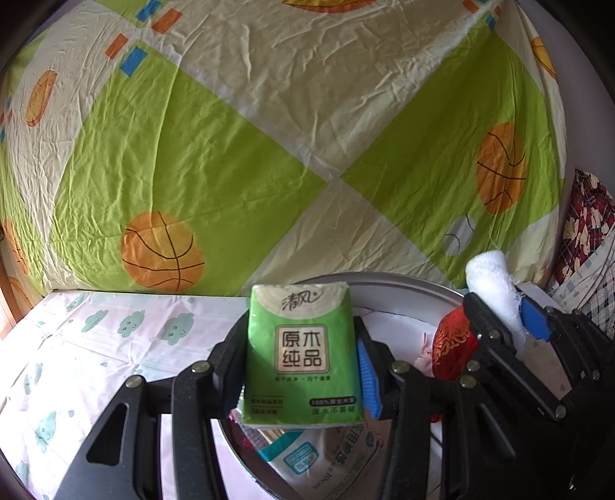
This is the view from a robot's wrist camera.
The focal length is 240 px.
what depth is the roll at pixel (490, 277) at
4.6 inches.
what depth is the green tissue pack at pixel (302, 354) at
3.6 inches.
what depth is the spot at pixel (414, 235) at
12.5 inches.
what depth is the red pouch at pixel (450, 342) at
5.9 inches.
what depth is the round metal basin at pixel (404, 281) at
10.6 inches.
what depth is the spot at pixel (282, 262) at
13.1 inches.
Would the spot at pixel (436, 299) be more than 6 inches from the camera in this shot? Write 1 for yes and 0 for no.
1
